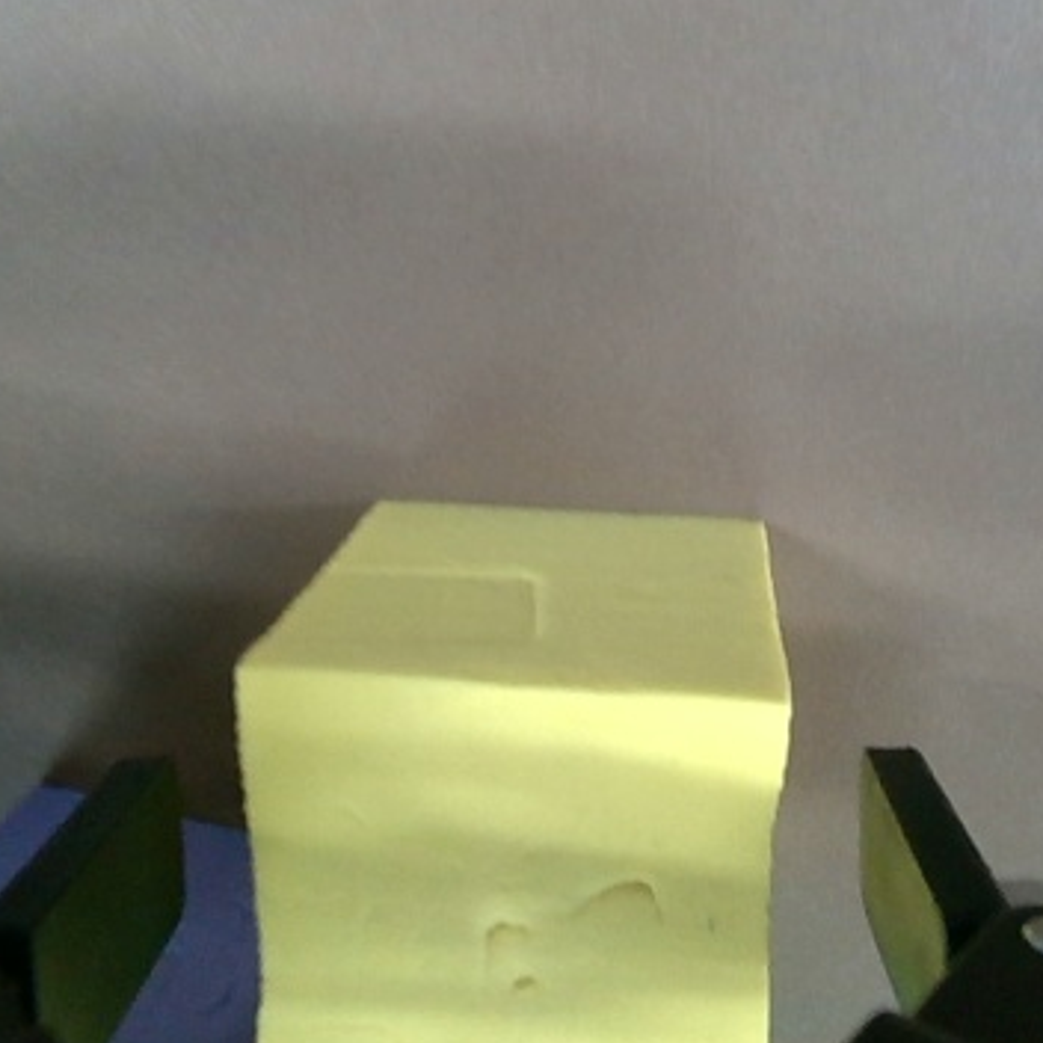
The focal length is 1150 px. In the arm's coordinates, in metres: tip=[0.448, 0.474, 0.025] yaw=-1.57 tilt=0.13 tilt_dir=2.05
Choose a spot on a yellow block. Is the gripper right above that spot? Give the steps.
Yellow block: pixel (517, 825)
Going straight down, the gripper lands at: (521, 771)
Error right in the picture ≈ 0.006 m
Error up in the picture ≈ 0.016 m, after correcting for the viewing angle (in raw pixels, the point is below the landing spot)
Picture right, in the arm's axes = (cos(yaw), sin(yaw)) = (cos(-1.57), sin(-1.57)) = (0.001, -1.000)
Picture up, in the arm's axes = (-sin(yaw), cos(yaw)) = (1.000, 0.001)
Move = error right × picture right + error up × picture up = 0.006 × (0.001, -1.000) + 0.016 × (1.000, 0.001) = (0.016, -0.006) m
Target = tip + move = (0.448, 0.474) + (0.016, -0.006) = (0.464, 0.468) m
Distance to move = √(0.016² + (-0.006)²) = 0.017 m
Lined up (within 0.02 m)? 0.017 < 0.02, so yes
